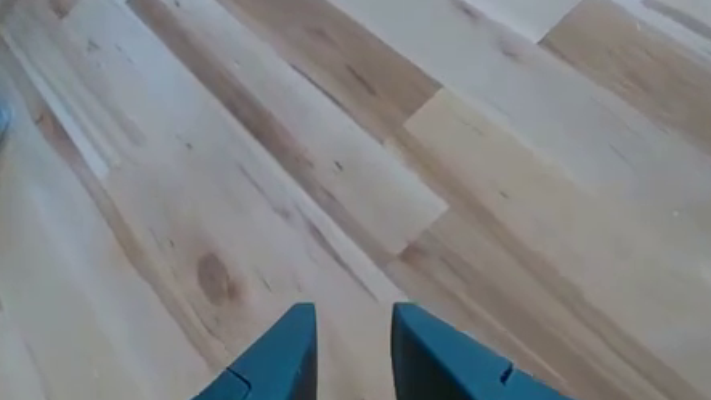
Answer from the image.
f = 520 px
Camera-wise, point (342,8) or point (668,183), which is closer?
The nearer one is point (668,183).
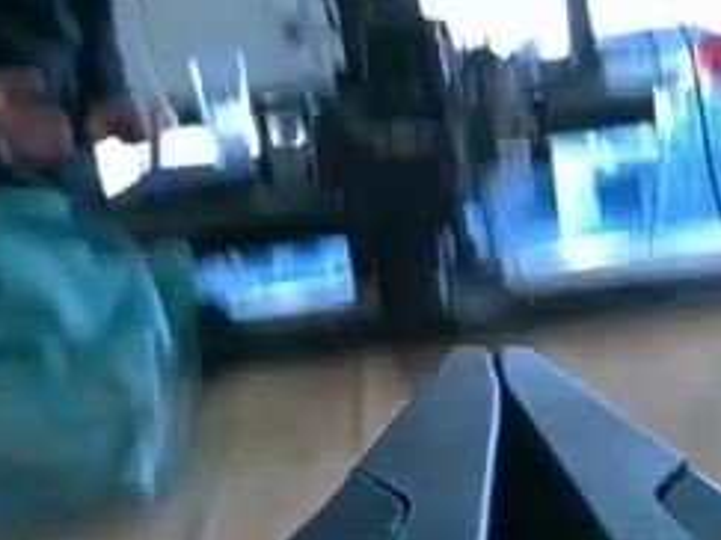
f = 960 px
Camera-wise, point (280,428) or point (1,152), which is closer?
The nearer one is point (280,428).
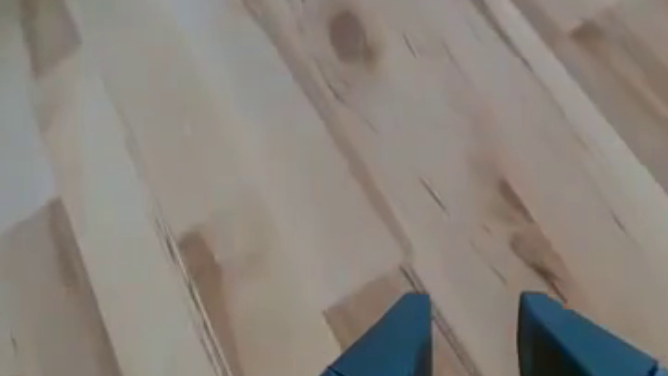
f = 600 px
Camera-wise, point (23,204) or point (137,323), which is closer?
The nearer one is point (137,323).
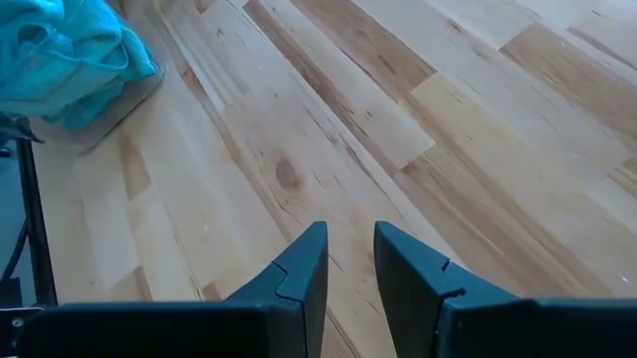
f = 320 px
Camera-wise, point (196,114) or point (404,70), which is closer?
The nearer one is point (404,70).
